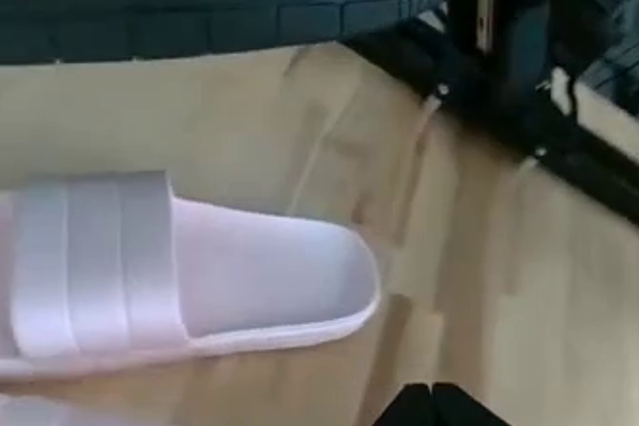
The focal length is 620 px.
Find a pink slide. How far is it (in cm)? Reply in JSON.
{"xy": [73, 275], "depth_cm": 27.5}
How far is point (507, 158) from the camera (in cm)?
57.6
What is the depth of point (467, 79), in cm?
55.5
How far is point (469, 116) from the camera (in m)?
0.562
